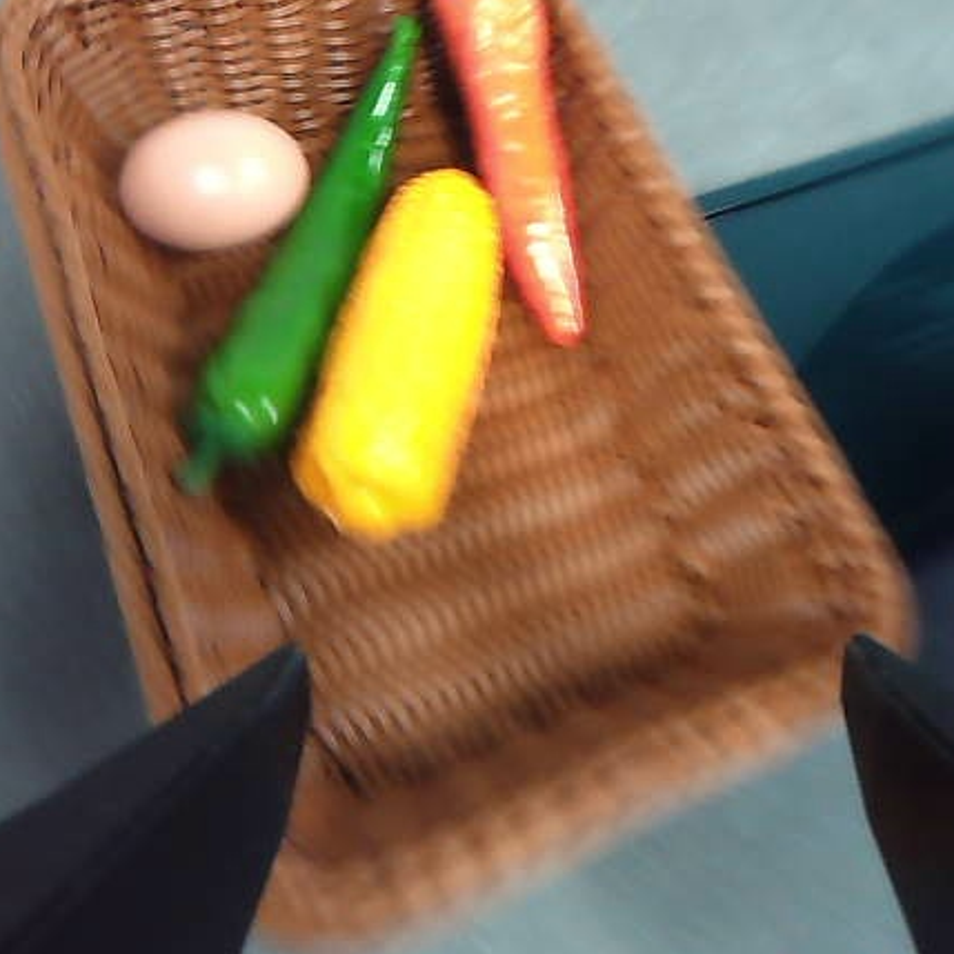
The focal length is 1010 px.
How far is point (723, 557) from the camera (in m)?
0.33
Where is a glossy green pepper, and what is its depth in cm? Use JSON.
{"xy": [299, 292], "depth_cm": 32.0}
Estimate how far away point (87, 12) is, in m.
0.33
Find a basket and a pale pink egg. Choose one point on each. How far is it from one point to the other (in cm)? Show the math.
Basket: pixel (585, 561), depth ≈ 33.2 cm
Pale pink egg: pixel (212, 179), depth ≈ 32.5 cm
Gap across the image ≈ 17.3 cm
Depth gap = 33.2 − 32.5 = 0.7 cm
Straight-line distance = √(gap across the image² + depth gap²) = √(17.3² + 0.7²) = 17.3 cm
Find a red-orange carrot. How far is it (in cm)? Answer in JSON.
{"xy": [521, 114], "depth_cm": 35.0}
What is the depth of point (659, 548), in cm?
34.0
